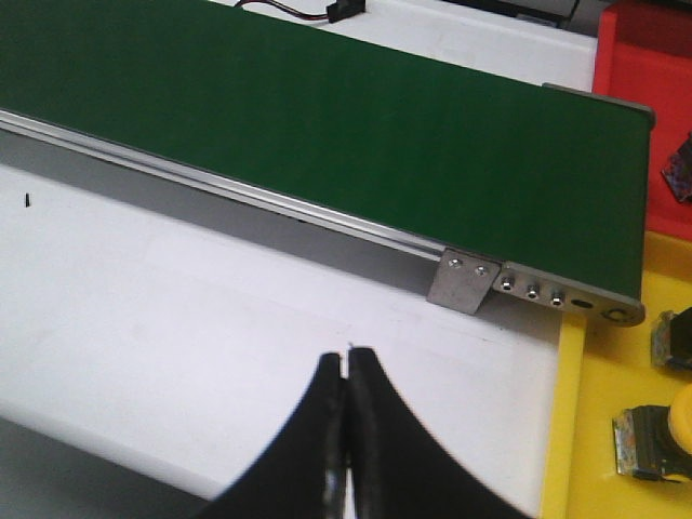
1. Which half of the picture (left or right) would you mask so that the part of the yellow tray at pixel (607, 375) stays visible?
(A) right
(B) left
B
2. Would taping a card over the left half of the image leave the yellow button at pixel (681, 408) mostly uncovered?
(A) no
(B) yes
B
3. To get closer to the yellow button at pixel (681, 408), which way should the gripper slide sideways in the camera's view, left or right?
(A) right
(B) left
A
